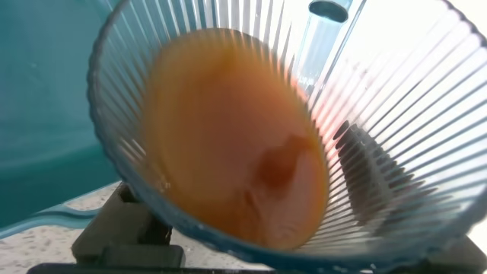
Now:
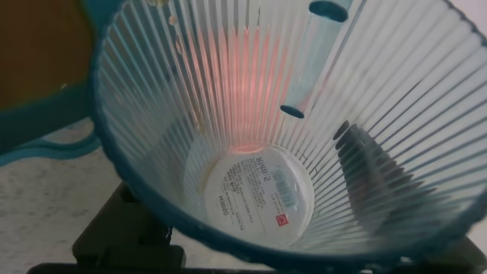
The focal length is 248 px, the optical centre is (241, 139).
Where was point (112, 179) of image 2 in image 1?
hidden
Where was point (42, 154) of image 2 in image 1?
[58, 221]
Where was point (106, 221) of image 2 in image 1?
on the gripper
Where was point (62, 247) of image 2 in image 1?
out of view
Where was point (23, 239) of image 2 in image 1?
out of view
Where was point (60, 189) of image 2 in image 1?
hidden
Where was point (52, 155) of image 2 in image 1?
[67, 223]
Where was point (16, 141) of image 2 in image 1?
[43, 202]
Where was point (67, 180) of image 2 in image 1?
hidden
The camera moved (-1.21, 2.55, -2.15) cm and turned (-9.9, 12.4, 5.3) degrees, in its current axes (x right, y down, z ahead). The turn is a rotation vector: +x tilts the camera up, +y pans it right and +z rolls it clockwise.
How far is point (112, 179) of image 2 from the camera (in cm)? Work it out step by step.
Same point in image 1: hidden, so can't triangulate
Estimated depth ≈ 24.8 cm
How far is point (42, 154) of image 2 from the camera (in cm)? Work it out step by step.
Same point in image 1: (58, 221)
Lens distortion: small
With the camera's turn undone = (58, 221) rotated by (9.9, -12.4, -5.3) degrees = (-20, 209)
Parallax in x = -20 - 42 = -62 px
Pixels from centre = -20 - 241 = -261 px
Depth = (focal length * move right - pixels from centre * move ahead) / parallax = (248 * (-1.21) - (-261) * (-2.15)) / (-62) = (-300.08 - 561.15) / (-62) = -861.23 / (-62) = 13.9 cm
